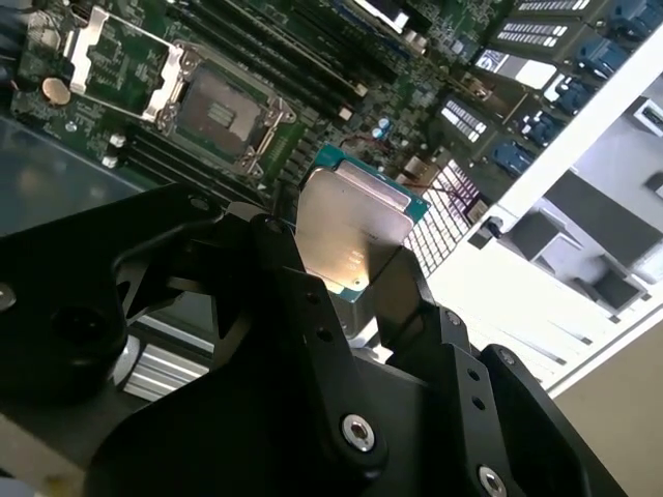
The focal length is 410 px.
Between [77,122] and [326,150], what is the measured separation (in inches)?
11.39

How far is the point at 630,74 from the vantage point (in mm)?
174

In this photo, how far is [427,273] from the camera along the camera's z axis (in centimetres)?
23.8

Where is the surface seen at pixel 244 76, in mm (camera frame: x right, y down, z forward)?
(-65, -131, 310)

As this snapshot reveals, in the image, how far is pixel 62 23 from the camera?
11.49 inches

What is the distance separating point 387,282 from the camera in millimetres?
150

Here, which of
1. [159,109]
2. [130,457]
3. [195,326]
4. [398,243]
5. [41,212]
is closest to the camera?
[130,457]

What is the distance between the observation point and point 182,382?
1.651 ft

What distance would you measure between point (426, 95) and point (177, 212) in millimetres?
273

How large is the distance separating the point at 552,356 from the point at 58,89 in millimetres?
578

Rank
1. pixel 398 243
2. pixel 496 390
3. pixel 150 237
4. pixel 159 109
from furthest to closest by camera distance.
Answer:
pixel 159 109
pixel 398 243
pixel 496 390
pixel 150 237

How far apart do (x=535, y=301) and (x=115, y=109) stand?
455 millimetres

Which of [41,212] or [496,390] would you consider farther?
[41,212]

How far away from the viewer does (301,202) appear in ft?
0.464

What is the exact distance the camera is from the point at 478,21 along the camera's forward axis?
295mm

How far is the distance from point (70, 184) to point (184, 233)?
0.269 m

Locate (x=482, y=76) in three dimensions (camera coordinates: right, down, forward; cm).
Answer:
(10.3, -11.7, 27.6)

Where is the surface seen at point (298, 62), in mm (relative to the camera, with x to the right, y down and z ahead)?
(-24, -139, 305)

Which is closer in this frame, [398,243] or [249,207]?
[249,207]

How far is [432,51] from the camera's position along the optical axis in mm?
304

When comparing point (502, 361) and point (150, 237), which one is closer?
point (150, 237)

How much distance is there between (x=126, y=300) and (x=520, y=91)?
0.225 meters

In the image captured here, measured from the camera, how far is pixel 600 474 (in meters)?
0.082
